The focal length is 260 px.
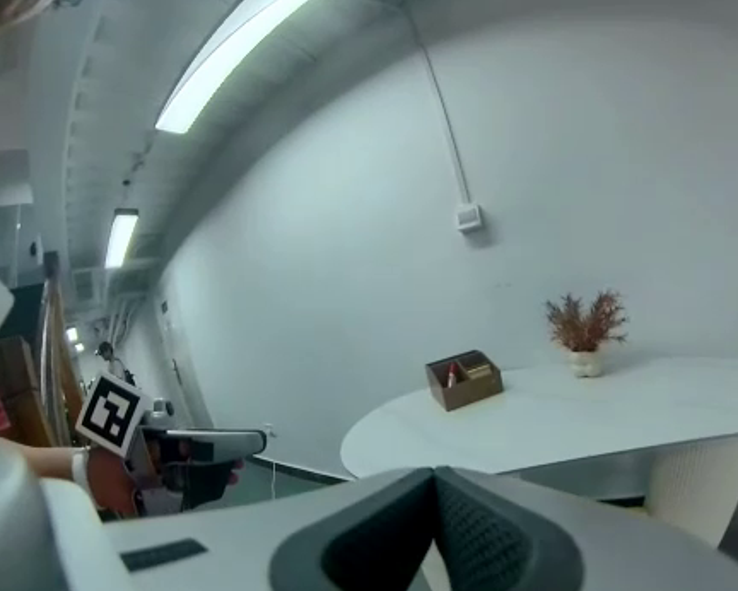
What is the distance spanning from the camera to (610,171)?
608mm

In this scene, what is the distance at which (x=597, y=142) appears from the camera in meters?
0.625

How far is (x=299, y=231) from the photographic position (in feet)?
4.793

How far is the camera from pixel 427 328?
3.435 ft

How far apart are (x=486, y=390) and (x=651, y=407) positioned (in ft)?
1.475

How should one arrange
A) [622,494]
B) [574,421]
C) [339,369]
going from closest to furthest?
[574,421]
[622,494]
[339,369]

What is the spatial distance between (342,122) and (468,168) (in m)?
0.737

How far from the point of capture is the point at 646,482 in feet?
1.578

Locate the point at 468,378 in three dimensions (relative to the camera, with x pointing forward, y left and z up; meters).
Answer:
(0.696, -0.293, -0.245)

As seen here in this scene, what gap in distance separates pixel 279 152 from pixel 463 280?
1381 mm

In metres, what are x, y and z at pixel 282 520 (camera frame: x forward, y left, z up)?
(0.062, 0.030, -0.066)

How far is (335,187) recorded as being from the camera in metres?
1.294

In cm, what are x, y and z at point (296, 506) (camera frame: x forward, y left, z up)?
(7.0, 2.8, -6.9)

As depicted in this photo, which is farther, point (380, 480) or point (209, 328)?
point (209, 328)

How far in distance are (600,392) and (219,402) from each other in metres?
3.035

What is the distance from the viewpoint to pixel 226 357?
216.3cm

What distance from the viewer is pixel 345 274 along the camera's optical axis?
1.283 m

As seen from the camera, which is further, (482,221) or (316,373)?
(316,373)

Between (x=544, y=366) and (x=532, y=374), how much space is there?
9.1 centimetres

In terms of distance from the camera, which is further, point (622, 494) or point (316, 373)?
point (316, 373)

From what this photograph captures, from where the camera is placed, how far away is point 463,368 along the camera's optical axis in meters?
0.739

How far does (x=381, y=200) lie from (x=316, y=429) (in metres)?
1.392

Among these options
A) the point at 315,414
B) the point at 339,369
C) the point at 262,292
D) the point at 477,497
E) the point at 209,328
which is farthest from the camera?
the point at 209,328
